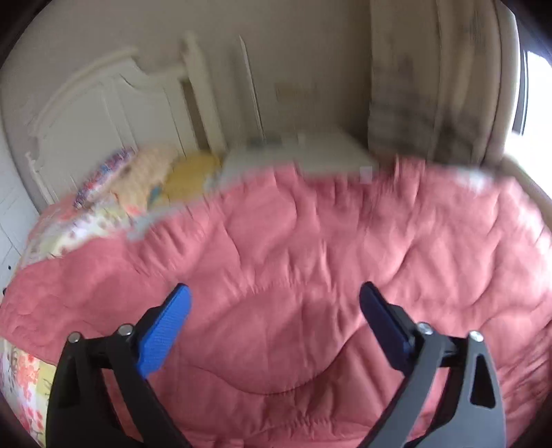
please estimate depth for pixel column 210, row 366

0.113 metres

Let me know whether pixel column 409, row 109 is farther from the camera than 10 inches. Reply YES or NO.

YES

